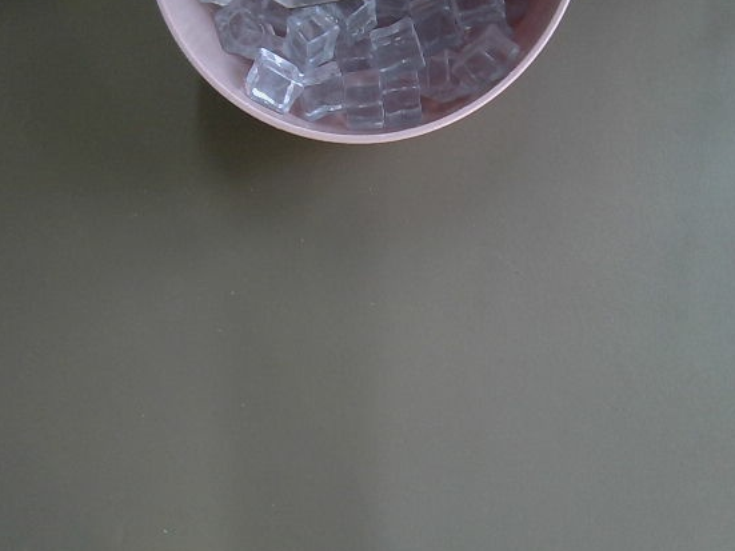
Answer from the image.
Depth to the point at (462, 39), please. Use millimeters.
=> about 302 millimeters
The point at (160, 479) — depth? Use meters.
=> about 0.393 meters
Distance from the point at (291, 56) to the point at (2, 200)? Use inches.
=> about 8.5 inches
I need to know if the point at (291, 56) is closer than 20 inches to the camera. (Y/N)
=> Y
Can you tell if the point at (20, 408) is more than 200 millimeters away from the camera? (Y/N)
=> Y
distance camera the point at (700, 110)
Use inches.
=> about 13.9 inches
